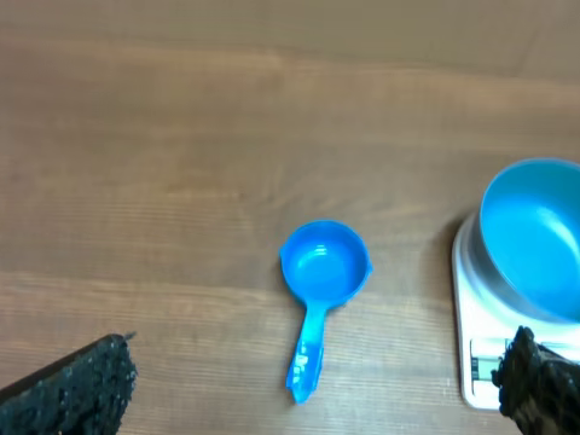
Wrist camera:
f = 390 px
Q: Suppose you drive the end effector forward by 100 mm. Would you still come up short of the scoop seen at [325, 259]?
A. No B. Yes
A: B
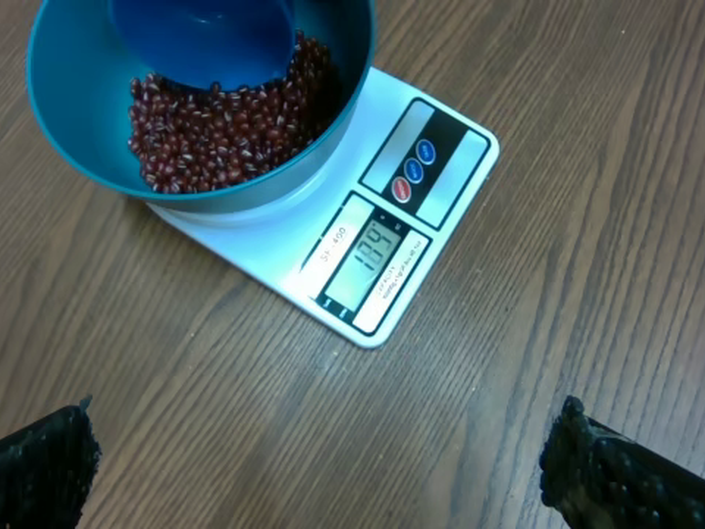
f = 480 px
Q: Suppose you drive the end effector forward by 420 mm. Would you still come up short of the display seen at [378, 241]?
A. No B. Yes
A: A
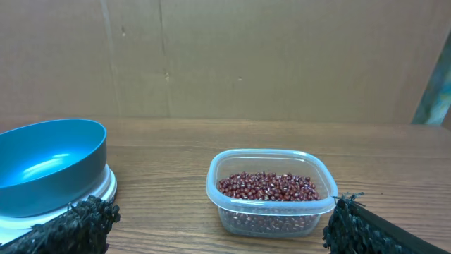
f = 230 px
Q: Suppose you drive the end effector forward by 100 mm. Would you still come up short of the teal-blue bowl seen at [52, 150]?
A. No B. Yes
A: B
